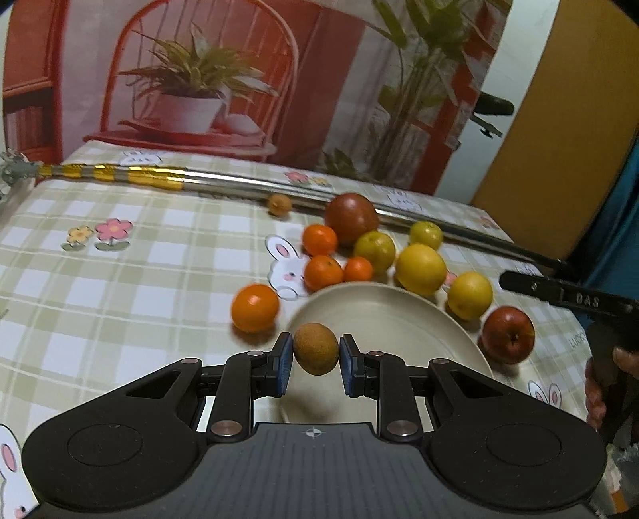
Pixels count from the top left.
Tell me the width of the orange at <256, 303> in the real world. Use millimetres.
=> Roughly 36 mm.
Calculate the distance from the cream plate at <384, 317> to the large dark red apple at <509, 330>. Use millimetres.
=> Roughly 136 mm.
Estimate the true distance between the orange at <256, 303> and the small brown fruit at <316, 348>. Use millimetres.
=> Roughly 85 mm.
Okay, the small brown fruit at <316, 348> versus the orange at <256, 303>: which one's closer to the camera?
=> The small brown fruit.
